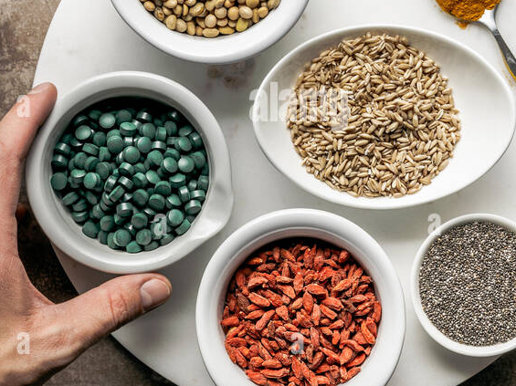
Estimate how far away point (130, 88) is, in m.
0.524
